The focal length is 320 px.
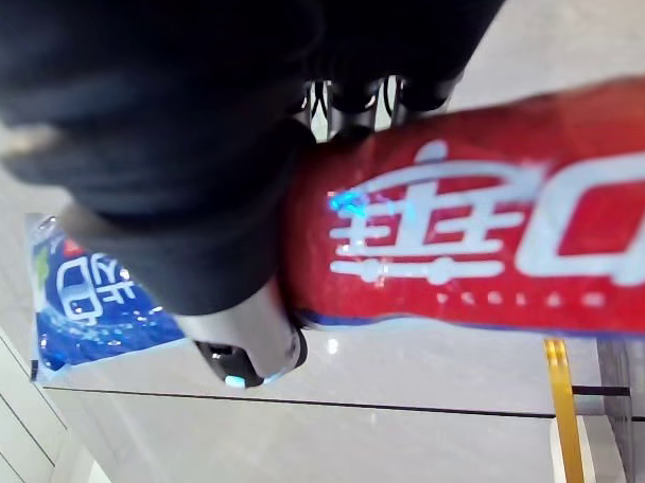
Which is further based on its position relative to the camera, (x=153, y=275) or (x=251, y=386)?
(x=251, y=386)

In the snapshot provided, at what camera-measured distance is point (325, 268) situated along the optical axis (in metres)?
0.075

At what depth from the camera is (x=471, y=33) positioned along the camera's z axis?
0.263ft

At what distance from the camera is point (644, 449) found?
1.085 ft

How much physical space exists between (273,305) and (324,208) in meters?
0.028

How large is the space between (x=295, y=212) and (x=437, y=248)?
32 mm

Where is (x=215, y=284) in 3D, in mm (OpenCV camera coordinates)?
(-22, 9, 66)

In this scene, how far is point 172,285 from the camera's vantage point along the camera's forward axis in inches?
2.58

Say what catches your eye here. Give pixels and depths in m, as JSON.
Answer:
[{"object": "tube", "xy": [489, 256], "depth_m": 0.059}]

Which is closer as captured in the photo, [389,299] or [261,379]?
[389,299]

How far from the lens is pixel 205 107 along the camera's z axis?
0.045 metres

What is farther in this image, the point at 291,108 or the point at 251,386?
the point at 251,386

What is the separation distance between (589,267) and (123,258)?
80mm

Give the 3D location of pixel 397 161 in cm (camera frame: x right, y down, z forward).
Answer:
(1.5, -1.6, 6.6)

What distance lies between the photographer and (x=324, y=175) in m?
0.073

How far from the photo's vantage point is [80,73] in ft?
0.124

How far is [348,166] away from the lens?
0.231ft
